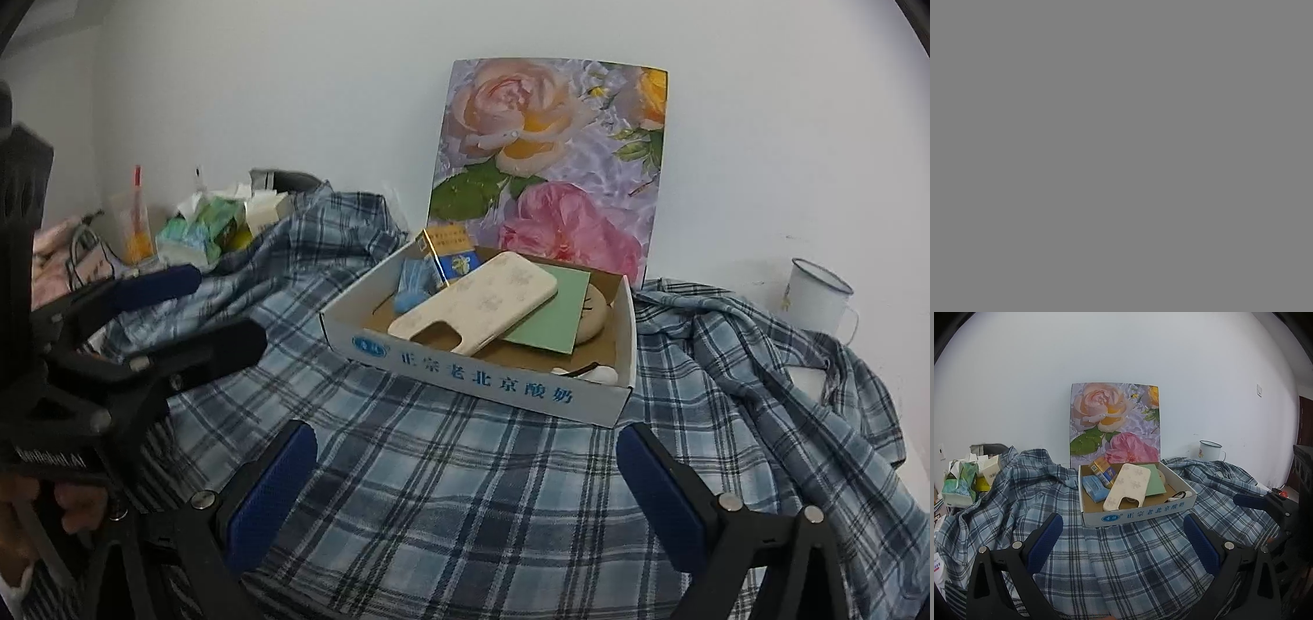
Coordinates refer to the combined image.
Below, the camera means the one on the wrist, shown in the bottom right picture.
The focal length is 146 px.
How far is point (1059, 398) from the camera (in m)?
0.43
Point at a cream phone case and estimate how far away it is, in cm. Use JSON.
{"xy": [1128, 487], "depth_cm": 30.9}
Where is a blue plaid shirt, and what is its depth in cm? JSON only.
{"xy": [1114, 553], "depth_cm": 19.4}
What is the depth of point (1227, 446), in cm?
69.7
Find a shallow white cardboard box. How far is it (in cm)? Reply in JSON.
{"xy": [1138, 516], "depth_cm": 25.3}
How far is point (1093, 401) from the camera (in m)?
0.42
